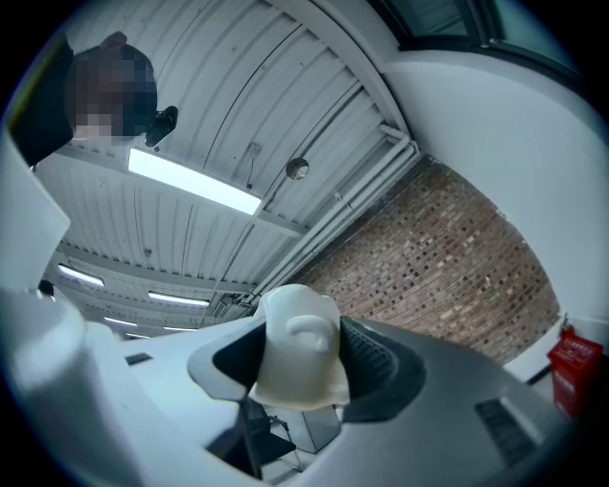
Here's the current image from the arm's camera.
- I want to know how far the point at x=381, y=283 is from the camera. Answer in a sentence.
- From the viewpoint of this photo, the point at x=381, y=283 is 1.36 m away.
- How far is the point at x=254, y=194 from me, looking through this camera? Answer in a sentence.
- The range from the camera to the point at x=254, y=194 is 1.16 m.
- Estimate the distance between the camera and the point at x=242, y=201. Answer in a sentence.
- In camera coordinates, the point at x=242, y=201 has a depth of 1.15 m.
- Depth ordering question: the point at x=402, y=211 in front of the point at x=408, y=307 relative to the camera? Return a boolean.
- false
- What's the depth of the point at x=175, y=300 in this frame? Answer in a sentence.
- Measured from the camera, the point at x=175, y=300 is 1.95 m away.
